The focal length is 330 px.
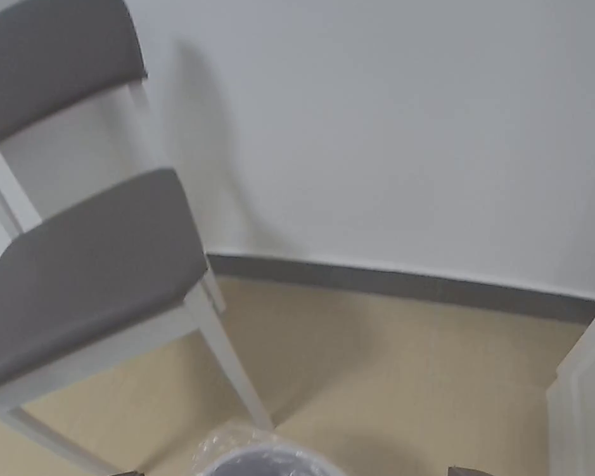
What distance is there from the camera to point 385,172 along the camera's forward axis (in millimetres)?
641

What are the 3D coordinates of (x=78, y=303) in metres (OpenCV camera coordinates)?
(-0.245, 0.063, 0.319)

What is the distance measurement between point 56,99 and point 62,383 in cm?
45.2

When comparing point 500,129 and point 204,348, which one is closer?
point 500,129

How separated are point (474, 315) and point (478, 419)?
0.890 ft

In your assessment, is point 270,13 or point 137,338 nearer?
point 137,338

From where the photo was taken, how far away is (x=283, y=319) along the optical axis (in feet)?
2.685

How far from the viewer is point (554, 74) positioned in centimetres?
42.7

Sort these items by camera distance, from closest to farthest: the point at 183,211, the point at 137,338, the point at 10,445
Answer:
the point at 137,338 < the point at 183,211 < the point at 10,445

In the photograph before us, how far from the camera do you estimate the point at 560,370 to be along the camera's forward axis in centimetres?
48.1

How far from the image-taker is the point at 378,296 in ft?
2.732

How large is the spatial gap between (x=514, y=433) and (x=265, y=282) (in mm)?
725

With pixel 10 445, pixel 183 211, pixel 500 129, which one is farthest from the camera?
pixel 10 445

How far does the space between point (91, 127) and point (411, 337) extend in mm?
921

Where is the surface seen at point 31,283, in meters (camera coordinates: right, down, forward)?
(-0.367, 0.044, 0.373)

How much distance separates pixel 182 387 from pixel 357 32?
798mm

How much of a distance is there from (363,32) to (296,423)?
0.717 meters

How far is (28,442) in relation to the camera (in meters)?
0.602

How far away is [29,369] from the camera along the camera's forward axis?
0.278m

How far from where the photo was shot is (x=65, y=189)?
0.669 metres

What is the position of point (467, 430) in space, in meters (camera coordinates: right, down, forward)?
(0.338, 0.355, 0.519)

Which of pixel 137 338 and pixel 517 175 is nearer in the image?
pixel 137 338

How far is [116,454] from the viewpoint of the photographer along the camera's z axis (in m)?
0.570
